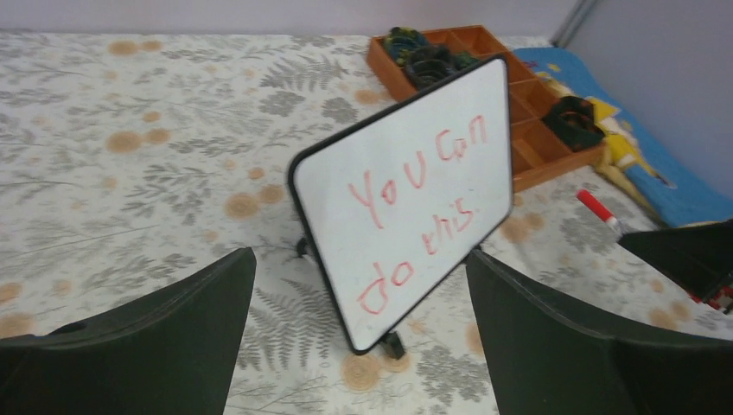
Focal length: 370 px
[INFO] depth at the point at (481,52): 75cm
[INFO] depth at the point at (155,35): 60cm
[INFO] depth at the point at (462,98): 37cm
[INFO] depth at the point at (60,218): 40cm
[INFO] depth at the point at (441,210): 39cm
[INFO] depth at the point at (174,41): 60cm
